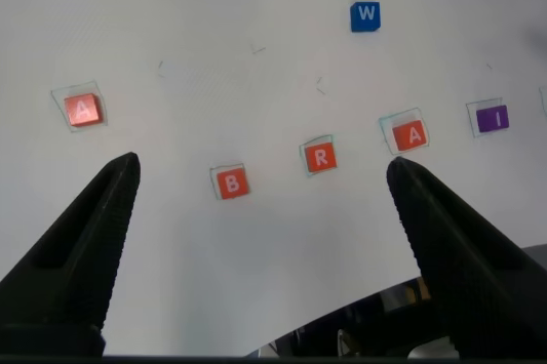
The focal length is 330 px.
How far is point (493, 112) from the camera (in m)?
0.412
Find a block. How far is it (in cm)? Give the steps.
Pixel: (367, 16)
Opposite edges: (351, 17), (380, 17)
Span in the image = 380 - 351 = 29 px
Physical span: about 3.4 cm
Depth = focal length * physical span / span in the image = 330 * 3.4 / 29 = 38.7 cm
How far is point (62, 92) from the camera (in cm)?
35.5
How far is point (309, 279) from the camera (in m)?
0.399
